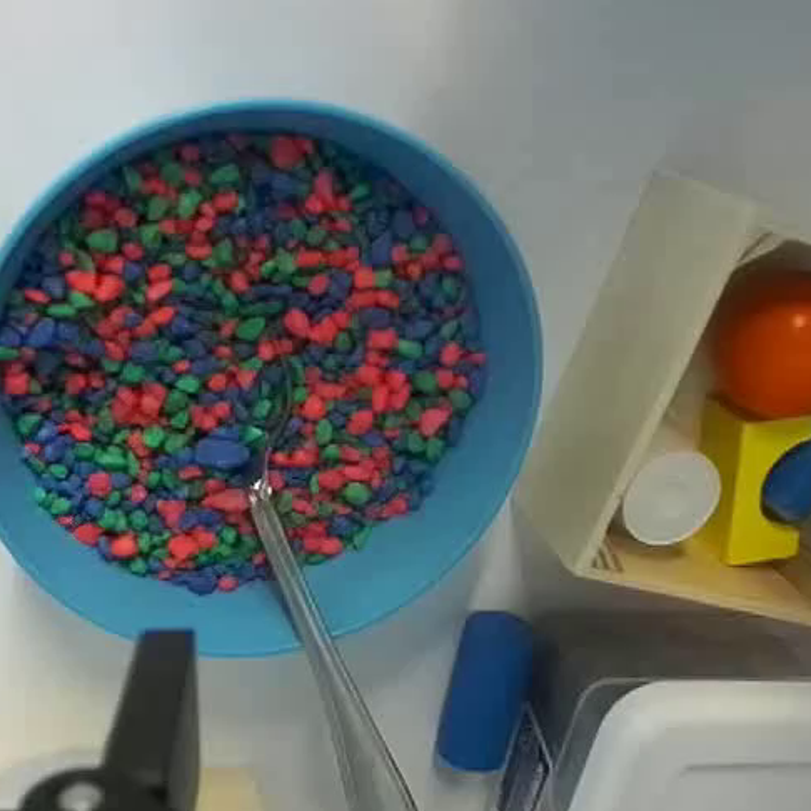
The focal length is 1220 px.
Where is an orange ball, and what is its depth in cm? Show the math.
Position in the image: (785, 316)
Endpoints: (788, 271), (788, 416)
Span in pixels = 416 - 271 = 145 px
Real span ~ 5.1 cm
Depth = focal length * real span / span in pixels = 1220 * 5.1 / 145 = 42.9 cm
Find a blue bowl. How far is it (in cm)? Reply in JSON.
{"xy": [384, 574], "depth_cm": 41.5}
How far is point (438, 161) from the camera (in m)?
0.340
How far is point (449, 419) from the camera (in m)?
0.407
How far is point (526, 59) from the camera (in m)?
0.401
